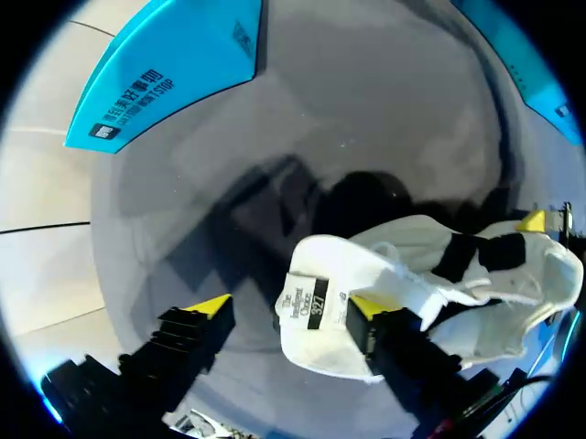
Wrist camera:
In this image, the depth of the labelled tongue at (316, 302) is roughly 115 mm.
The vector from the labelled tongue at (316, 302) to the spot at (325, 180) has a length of 100 mm.
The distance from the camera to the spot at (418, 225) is 133 mm.
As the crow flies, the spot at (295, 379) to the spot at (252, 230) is 192 mm.
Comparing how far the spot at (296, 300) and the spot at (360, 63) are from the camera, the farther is the spot at (360, 63).
